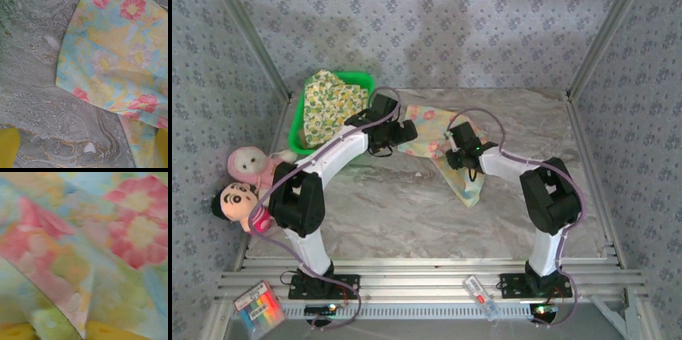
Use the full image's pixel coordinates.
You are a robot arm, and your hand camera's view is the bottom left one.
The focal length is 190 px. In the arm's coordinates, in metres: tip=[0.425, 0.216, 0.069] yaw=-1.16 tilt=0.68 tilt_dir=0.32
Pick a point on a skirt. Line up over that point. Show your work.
Skirt: at (57, 336)
Going straight down, the gripper lands at: (60, 330)
Offset right in the picture ~ -0.002 m
Offset up in the picture ~ -0.001 m
Picture right, in the arm's axes = (cos(yaw), sin(yaw)) = (cos(-1.16), sin(-1.16)) = (0.399, -0.917)
Picture up, in the arm's axes = (-sin(yaw), cos(yaw)) = (0.917, 0.399)
Move = offset right * picture right + offset up * picture up = -0.002 * (0.399, -0.917) + (-0.001) * (0.917, 0.399) = (-0.002, 0.001) m
New position = tip + move = (0.425, 0.216) + (-0.002, 0.001) = (0.423, 0.217) m
Length of the move = sqrt((-0.002)**2 + 0.001**2) = 0.002 m
Lined up before the move (within 0.02 m)? 0.002 < 0.02, so yes
